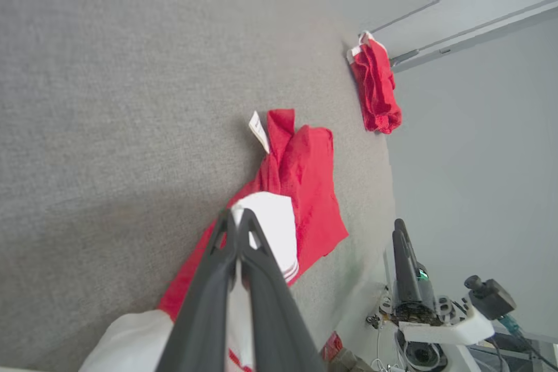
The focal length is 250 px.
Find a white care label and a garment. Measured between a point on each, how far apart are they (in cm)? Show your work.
White care label: at (256, 124), depth ≈ 20.8 cm
Garment: at (368, 56), depth ≈ 40.9 cm
Difference across the image ≈ 26.3 cm
Depth difference = 40.9 - 20.8 = 20.1 cm
Distance = √(difference across the image² + depth difference²) = √(26.3² + 20.1²) = 33.1 cm
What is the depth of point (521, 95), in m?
0.802
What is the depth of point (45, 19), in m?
0.134
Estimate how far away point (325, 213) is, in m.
0.273
